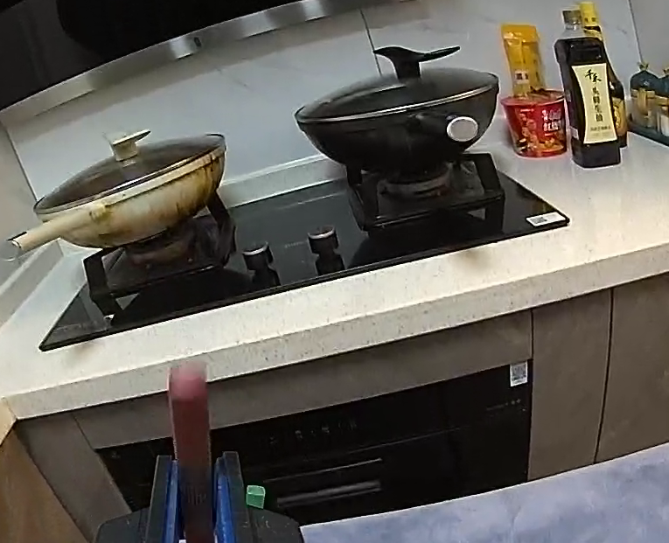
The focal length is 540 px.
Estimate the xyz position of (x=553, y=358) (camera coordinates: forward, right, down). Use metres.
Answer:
(0.651, 0.285, 0.100)

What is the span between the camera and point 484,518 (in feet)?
1.24

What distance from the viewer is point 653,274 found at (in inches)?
24.03

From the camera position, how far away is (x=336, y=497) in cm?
71.1

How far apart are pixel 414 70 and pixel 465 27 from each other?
0.39m

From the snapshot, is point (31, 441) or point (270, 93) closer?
point (31, 441)

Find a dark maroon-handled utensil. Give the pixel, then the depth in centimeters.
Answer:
(190, 435), 9.7 centimeters

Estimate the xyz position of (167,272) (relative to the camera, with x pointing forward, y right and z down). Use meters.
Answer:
(0.802, -0.254, -0.001)

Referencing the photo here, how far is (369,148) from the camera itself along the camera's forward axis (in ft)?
2.42

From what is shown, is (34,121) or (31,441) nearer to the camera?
(31,441)

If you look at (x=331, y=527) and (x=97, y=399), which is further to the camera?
(x=97, y=399)

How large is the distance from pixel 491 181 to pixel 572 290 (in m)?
0.25

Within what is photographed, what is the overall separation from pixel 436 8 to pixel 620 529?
3.228ft

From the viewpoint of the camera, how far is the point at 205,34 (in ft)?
3.04

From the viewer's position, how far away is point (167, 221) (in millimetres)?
742

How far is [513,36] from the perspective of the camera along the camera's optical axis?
1.00m

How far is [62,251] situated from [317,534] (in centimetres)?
96.2

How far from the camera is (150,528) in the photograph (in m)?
0.08
